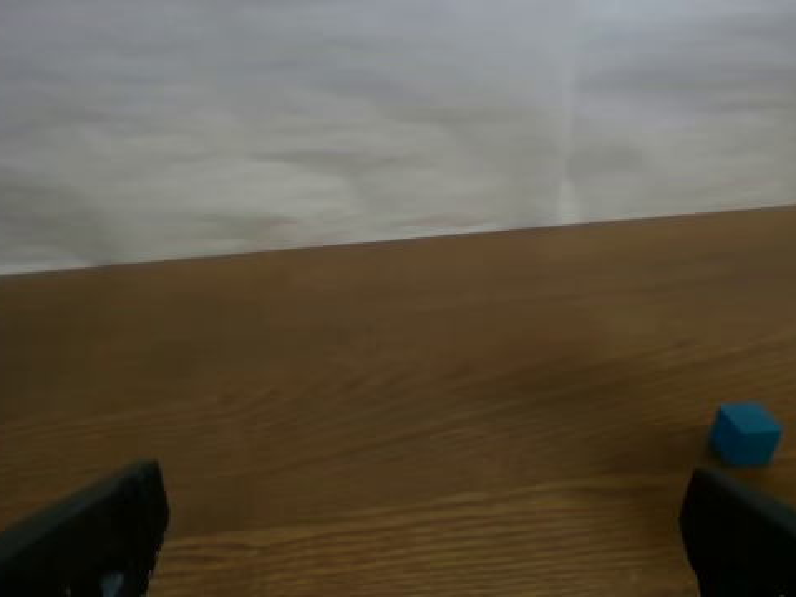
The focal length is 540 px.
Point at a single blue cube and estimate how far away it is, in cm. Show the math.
Position in the image: (745, 433)
Edge pixels: (745, 402), (745, 466)
Span in pixels = 466 - 402 = 64 px
Physical span ≈ 3.9 cm
Distance from the camera = focal length · physical span / span in pixels = 540 · 3.9 / 64 = 32.9 cm
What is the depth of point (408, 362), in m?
0.425
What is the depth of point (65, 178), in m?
0.555
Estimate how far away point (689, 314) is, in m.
0.472
